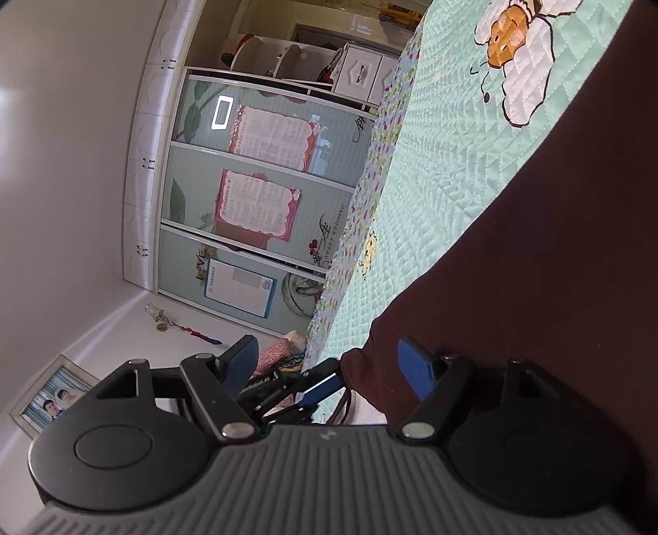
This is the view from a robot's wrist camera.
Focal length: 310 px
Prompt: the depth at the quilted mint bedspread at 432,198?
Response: The quilted mint bedspread at 432,198 sits about 24.0 cm away.

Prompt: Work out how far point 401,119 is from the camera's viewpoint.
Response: The camera is 56.8 cm from point 401,119.

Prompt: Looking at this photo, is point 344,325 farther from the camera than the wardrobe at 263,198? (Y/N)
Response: N

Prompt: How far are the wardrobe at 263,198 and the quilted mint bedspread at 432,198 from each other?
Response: I get 211.9 cm.

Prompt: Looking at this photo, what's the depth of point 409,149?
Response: It's about 39.5 cm away.

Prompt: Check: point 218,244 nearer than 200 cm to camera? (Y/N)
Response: N

